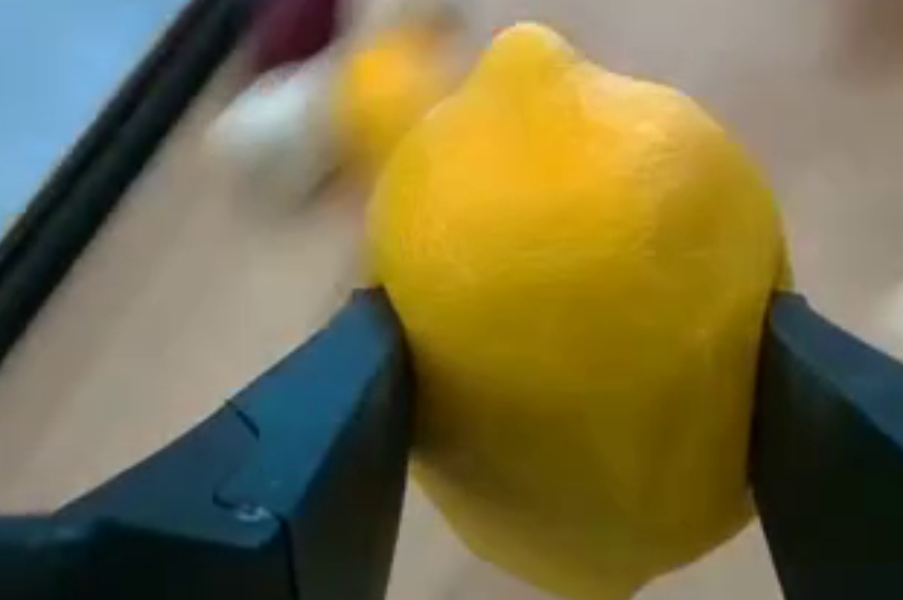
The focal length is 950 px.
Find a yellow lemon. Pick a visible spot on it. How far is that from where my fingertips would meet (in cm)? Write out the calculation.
Where the fingertips would meet: at (588, 329), depth ≈ 11.0 cm
Yellow lemon: at (575, 316), depth ≈ 8.8 cm
Ahead = object depth - fingertip depth = 8.8 - 11.0 = -2.2 cm
Right of the fingertips ≈ -0.3 cm
Down from the fingertips ≈ -0.5 cm
Distance = √(ahead² + right² + down²) = √((-2.2)² + (-0.3)² + (-0.5)²) = 2.3 cm
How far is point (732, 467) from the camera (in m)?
0.10
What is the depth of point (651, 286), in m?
0.09
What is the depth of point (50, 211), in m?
0.37
